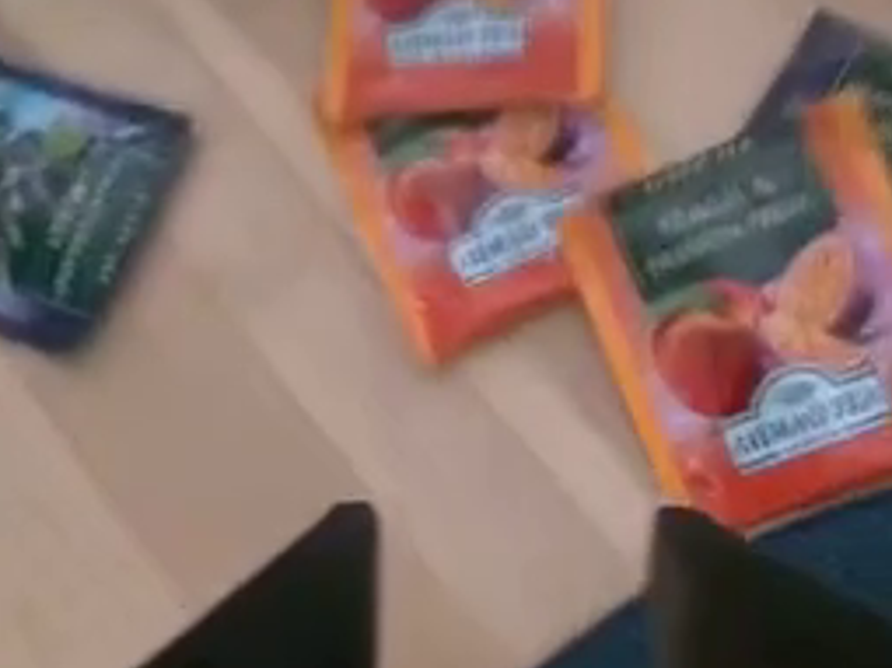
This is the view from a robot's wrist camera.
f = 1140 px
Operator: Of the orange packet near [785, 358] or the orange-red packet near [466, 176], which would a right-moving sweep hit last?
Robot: The orange packet.
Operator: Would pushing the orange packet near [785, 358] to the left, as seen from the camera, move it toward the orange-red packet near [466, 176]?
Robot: Yes.
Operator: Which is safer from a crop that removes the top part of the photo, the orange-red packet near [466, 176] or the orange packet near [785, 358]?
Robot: The orange packet.
